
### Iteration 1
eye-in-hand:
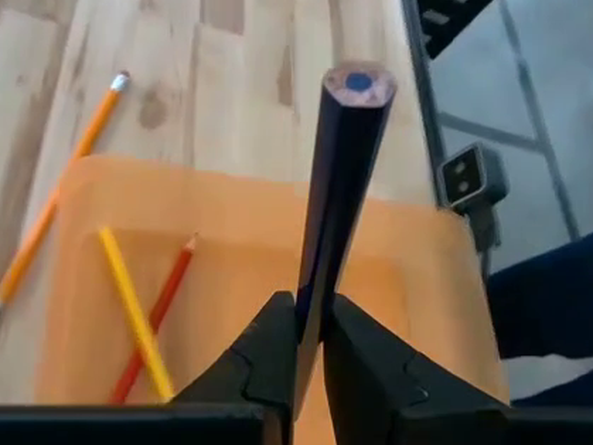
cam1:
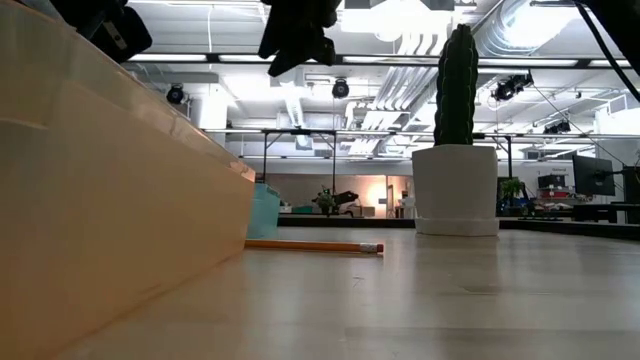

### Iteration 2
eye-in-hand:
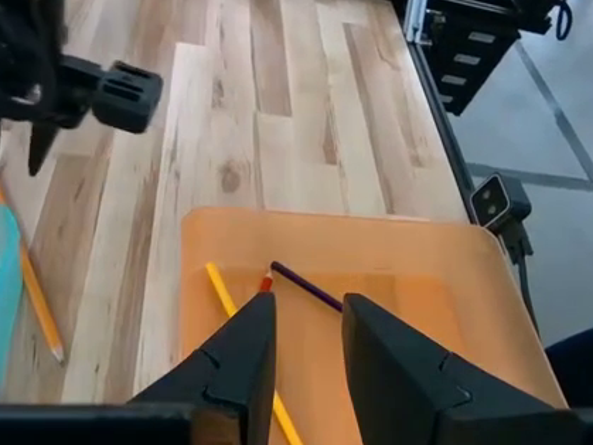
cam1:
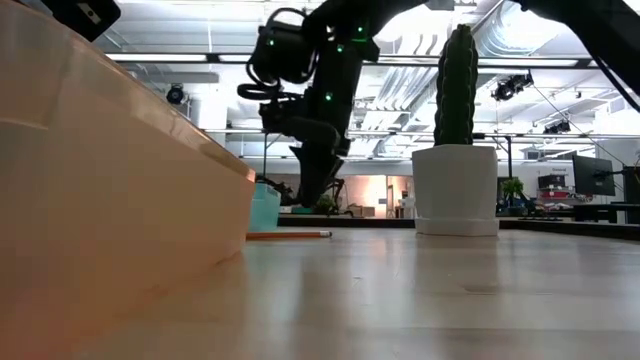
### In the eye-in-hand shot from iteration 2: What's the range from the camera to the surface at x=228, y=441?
Somewhere near 5 cm.

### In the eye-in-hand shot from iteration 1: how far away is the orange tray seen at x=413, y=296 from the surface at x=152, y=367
Around 20 cm, point to point.

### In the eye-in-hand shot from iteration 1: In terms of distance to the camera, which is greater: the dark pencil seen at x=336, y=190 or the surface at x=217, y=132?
The surface at x=217, y=132 is further.

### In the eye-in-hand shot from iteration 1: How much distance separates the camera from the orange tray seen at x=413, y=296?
Estimated at 35 cm.

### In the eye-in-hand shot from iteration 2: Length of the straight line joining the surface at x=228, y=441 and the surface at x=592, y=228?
227 cm or so.

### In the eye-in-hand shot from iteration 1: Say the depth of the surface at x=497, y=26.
About 245 cm from the camera.

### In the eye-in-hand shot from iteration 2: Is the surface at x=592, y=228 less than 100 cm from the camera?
no

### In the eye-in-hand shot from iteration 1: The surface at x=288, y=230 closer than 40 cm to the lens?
yes

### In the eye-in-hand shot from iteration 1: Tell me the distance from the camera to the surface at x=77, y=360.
24 cm.

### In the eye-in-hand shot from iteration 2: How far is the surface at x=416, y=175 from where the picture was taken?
The camera is 51 cm from the surface at x=416, y=175.

